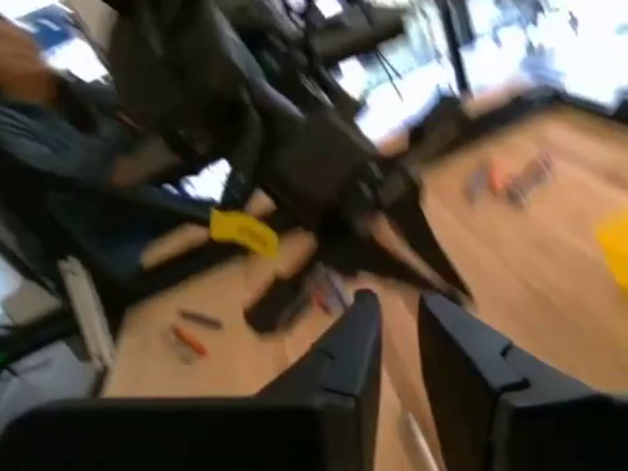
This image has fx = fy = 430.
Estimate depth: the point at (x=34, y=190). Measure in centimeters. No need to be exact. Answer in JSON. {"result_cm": 55}
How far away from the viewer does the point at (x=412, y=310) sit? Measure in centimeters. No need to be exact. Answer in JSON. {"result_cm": 42}
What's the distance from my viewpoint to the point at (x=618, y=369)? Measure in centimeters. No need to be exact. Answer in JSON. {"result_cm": 29}
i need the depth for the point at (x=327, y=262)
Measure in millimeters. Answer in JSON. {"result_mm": 246}
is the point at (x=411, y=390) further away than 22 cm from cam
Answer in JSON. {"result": true}
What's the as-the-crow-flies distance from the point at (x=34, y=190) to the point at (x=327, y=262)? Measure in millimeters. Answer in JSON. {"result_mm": 469}
